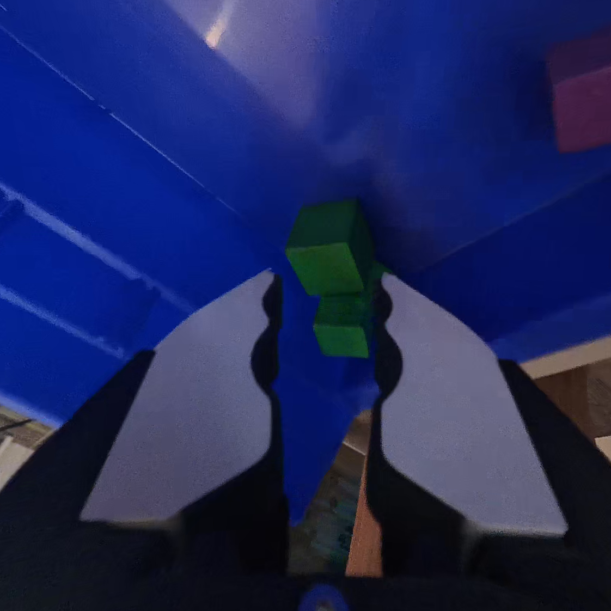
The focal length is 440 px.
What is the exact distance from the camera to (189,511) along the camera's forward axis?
0.064 metres

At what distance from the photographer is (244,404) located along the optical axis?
81 millimetres

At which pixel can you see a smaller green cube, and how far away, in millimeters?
(342, 329), 162 millimeters

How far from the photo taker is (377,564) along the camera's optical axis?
0.361m

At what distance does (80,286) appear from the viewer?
142 millimetres

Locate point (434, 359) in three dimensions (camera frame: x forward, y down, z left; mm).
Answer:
(91, 12, -28)

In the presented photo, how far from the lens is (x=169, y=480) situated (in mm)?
68

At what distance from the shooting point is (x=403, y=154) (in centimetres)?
14.8

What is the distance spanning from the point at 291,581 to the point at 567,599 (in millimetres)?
35

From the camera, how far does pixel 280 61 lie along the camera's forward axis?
0.445 feet

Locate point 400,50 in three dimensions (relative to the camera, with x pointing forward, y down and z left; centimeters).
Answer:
(12.4, -7.2, -2.8)

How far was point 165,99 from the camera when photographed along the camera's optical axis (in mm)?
156

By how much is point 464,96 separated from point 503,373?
0.087m
